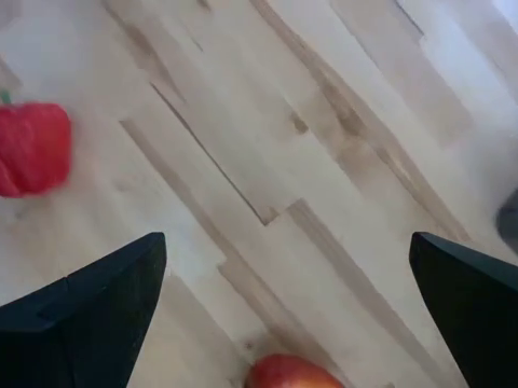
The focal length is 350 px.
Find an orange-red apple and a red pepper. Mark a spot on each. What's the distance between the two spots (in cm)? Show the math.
Orange-red apple: at (281, 371), depth: about 27.5 cm
Red pepper: at (14, 138), depth: about 25.2 cm
Gap in the image plane: about 26.4 cm
Depth gap = 27.5 - 25.2 = 2.3 cm
Distance = sqrt(gap in the image plane^2 + depth gap^2) = sqrt(26.4^2 + 2.3^2) = 26.5 cm
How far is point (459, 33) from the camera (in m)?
0.335
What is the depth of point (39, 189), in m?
0.277
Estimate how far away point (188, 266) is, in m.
0.314
